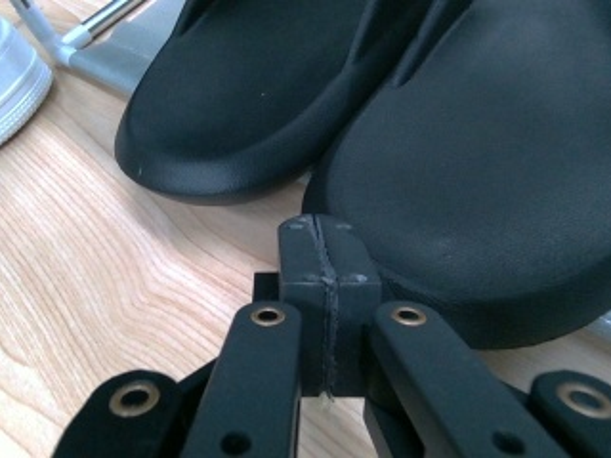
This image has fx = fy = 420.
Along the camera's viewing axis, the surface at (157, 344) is 14.1 cm out.
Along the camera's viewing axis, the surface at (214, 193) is 13.2 cm out.
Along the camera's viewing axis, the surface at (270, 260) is 15.3 cm out.
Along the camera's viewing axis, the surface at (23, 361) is 14.5 cm out.
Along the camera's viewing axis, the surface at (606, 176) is 10.7 cm out.
